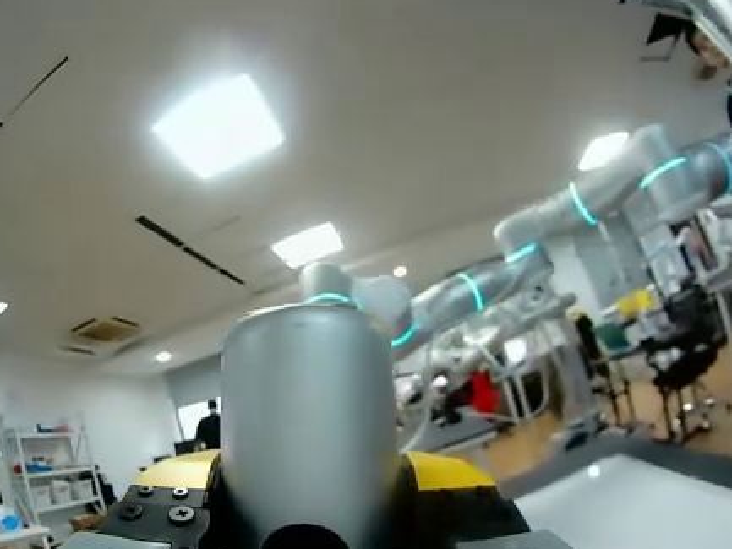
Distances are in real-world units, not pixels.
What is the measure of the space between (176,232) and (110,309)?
4.899 ft

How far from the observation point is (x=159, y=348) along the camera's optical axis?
440.0 cm

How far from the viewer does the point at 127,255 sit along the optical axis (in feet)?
8.059

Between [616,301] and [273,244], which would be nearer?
[273,244]

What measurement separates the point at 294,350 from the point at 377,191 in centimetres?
304.4

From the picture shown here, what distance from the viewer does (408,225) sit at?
12.550ft

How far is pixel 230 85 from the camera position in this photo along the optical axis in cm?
150.8

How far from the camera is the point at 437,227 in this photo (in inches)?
160.61

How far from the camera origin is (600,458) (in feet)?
1.816

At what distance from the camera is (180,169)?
6.427 ft

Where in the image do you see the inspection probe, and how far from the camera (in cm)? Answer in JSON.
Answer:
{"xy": [308, 424], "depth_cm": 7.7}

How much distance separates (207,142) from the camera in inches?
69.50

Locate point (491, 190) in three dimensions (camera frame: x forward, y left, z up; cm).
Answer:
(364.3, -136.2, 91.7)

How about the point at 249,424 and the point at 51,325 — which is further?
the point at 51,325

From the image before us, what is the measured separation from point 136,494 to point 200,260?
10.810 feet

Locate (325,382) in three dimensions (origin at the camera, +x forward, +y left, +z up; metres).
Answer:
(0.082, 0.009, -0.026)

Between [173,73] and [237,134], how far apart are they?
21.19 inches

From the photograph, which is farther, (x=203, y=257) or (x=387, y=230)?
(x=387, y=230)
